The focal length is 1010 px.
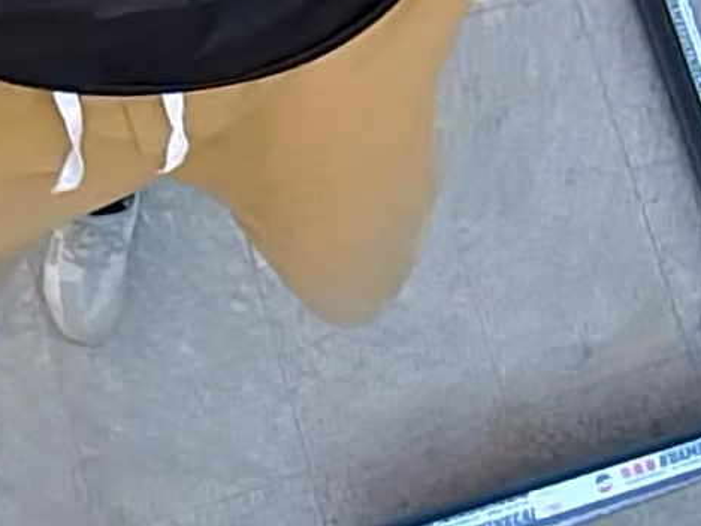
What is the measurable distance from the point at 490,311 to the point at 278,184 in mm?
804

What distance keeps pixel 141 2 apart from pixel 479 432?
1.13 m

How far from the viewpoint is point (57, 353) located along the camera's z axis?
140.0cm

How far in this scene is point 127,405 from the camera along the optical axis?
4.602 ft

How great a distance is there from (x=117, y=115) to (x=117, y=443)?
2.871 ft

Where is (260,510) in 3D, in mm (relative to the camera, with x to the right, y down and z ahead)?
(-122, 341, 1402)

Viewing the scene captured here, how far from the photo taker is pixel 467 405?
1437mm

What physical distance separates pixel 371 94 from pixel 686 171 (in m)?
0.99

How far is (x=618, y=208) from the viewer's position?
4.920 ft

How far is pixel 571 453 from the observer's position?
56.71 inches

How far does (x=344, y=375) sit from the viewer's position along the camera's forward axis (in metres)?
1.43

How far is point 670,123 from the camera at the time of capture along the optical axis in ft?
4.98

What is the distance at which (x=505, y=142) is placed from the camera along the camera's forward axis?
4.943 ft

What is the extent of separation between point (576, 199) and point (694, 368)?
30.4cm

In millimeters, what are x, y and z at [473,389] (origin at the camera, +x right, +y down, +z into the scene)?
(178, 181, 1442)

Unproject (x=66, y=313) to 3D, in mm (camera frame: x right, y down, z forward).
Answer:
(-379, 67, 1367)

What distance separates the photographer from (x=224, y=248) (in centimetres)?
141.0

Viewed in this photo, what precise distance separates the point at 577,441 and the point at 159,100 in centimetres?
101.8
